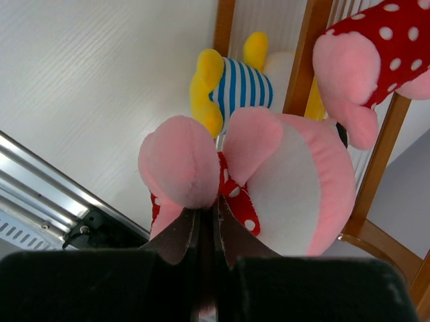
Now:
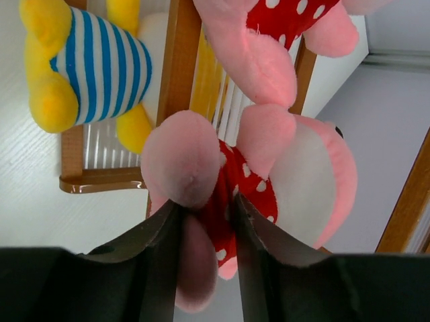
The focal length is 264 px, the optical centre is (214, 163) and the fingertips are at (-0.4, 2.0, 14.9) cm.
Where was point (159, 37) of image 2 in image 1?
[279, 72]
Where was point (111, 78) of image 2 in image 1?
[245, 103]
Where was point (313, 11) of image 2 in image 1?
[409, 64]
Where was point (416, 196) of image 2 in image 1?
out of view
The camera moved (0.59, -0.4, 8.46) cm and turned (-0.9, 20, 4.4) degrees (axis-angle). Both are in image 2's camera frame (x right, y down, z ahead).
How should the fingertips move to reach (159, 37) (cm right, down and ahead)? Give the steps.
Same point in image 1: (279, 72)
Lens distortion: small
With the camera's turn undone = (279, 72) rotated by (0.9, -20, -4.4) degrees = (178, 68)
Parallax in y = 68 - 37 = 31 px
Pixels from centre = 68 - 163 = -95 px
Depth = (focal length * move down - pixels from centre * move ahead) / parallax = (264 * (-0.4) - (-95) * 8.46) / 31 = (-105.6 - (-803.7)) / 31 = 698.1 / 31 = 22.5 cm
Right of the camera ≈ -4.8 cm
Down from the camera ≈ -10.9 cm
From the fingertips = (right, down, depth) - fingertips = (-4.8, -10.9, 22.5) - (-0.4, 2.0, 14.9) = (-4.4, -12.9, 7.6) cm
Would closing now pinch that exact spot? no
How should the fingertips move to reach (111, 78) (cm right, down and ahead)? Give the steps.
Same point in image 1: (245, 103)
Lens distortion: small
With the camera's turn undone = (245, 103) rotated by (0.9, -20, -4.4) degrees = (147, 98)
Parallax in x = 147 - 111 = 36 px
Pixels from centre = 147 - 214 = -67 px
Depth = (focal length * move right - pixels from centre * move ahead) / parallax = (264 * 0.59 - (-67) * 8.46) / 36 = (155.76 - (-566.82)) / 36 = 722.58 / 36 = 20.1 cm
Right of the camera = (x - centre x) * depth / focal length = (111 - 214) * 20.1 / 264 = -7.8 cm
Down from the camera = (y - centre y) * depth / focal length = (78 - 163) * 20.1 / 264 = -6.5 cm
From the fingertips = (right, down, depth) - fingertips = (-7.8, -6.5, 20.1) - (-0.4, 2.0, 14.9) = (-7.4, -8.5, 5.2) cm
Would closing now pinch that exact spot? no
